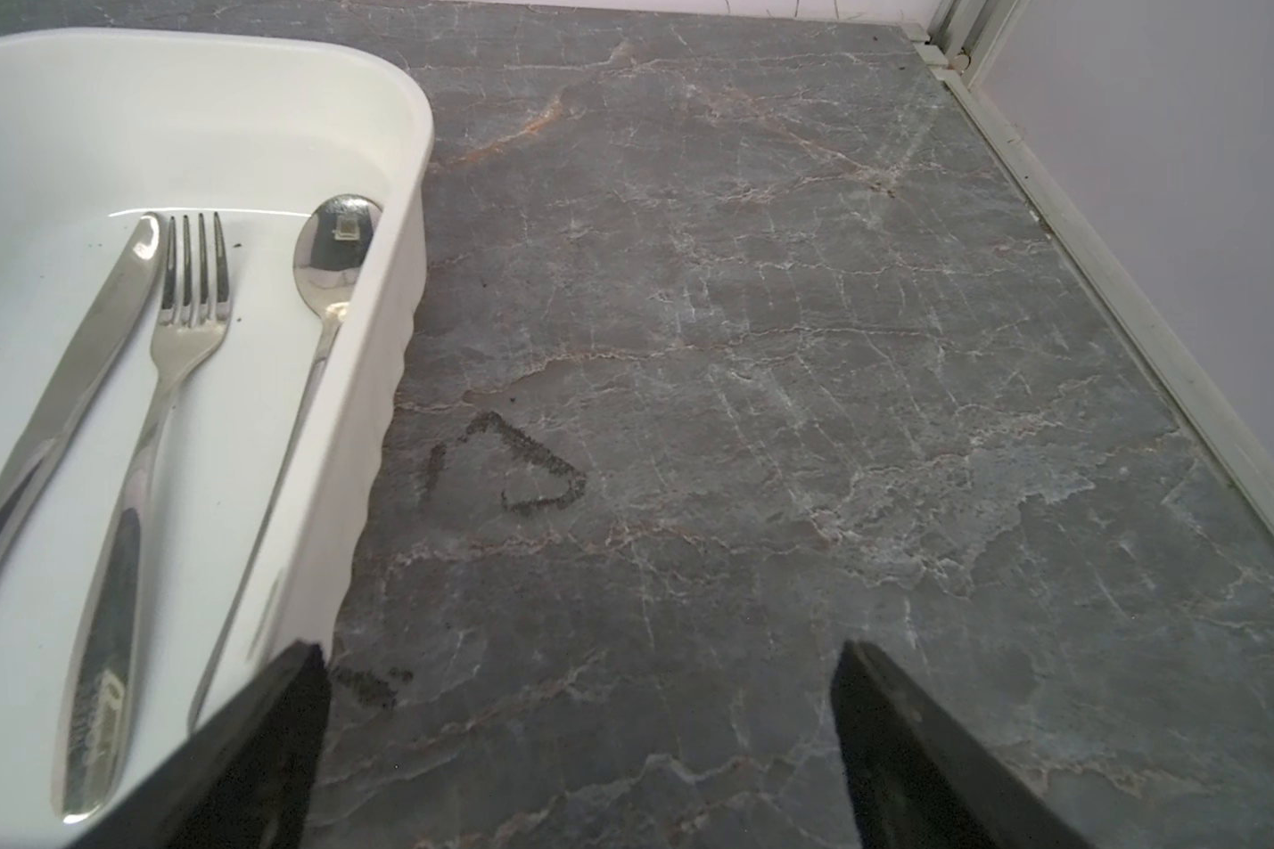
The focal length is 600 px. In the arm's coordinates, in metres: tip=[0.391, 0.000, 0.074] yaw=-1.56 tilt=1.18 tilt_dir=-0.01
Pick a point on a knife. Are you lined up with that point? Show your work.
Knife: pixel (84, 376)
Where the gripper would land, going straight down: (563, 747)
Gap right in the image ≈ -0.154 m
Gap up in the image ≈ 0.095 m
Image right, in the arm's axes = (cos(yaw), sin(yaw)) = (cos(-1.56), sin(-1.56)) = (0.011, -1.000)
Image up, in the arm's axes = (-sin(yaw), cos(yaw)) = (1.000, 0.011)
Move = gap right × image right + gap up × image up = -0.154 × (0.011, -1.000) + 0.095 × (1.000, 0.011) = (0.093, 0.155) m
New position = tip + move = (0.391, 0.000) + (0.093, 0.155) = (0.484, 0.155) m
Length of the move = √(0.093² + 0.155²) = 0.181 m
Lined up (within 0.02 m)? 0.181 ≥ 0.02, so no
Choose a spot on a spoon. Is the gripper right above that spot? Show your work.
Spoon: pixel (335, 256)
Where the gripper would land, going straight down: (563, 747)
Gap right in the image ≈ -0.081 m
Gap up in the image ≈ 0.135 m
Image right, in the arm's axes = (cos(yaw), sin(yaw)) = (cos(-1.56), sin(-1.56)) = (0.011, -1.000)
Image up, in the arm's axes = (-sin(yaw), cos(yaw)) = (1.000, 0.011)
Move = gap right × image right + gap up × image up = -0.081 × (0.011, -1.000) + 0.135 × (1.000, 0.011) = (0.134, 0.082) m
New position = tip + move = (0.391, 0.000) + (0.134, 0.082) = (0.525, 0.082) m
Length of the move = √(0.134² + 0.082²) = 0.157 m
Lined up (within 0.02 m)? 0.157 ≥ 0.02, so no
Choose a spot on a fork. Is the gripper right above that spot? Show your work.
Fork: pixel (124, 561)
Where the gripper would land, going straight down: (563, 747)
Gap right in the image ≈ -0.118 m
Gap up in the image ≈ 0.039 m
Image right, in the arm's axes = (cos(yaw), sin(yaw)) = (cos(-1.56), sin(-1.56)) = (0.011, -1.000)
Image up, in the arm's axes = (-sin(yaw), cos(yaw)) = (1.000, 0.011)
Move = gap right × image right + gap up × image up = -0.118 × (0.011, -1.000) + 0.039 × (1.000, 0.011) = (0.038, 0.118) m
New position = tip + move = (0.391, 0.000) + (0.038, 0.118) = (0.429, 0.118) m
Length of the move = √(0.038² + 0.118²) = 0.124 m
Lined up (within 0.02 m)? 0.124 ≥ 0.02, so no
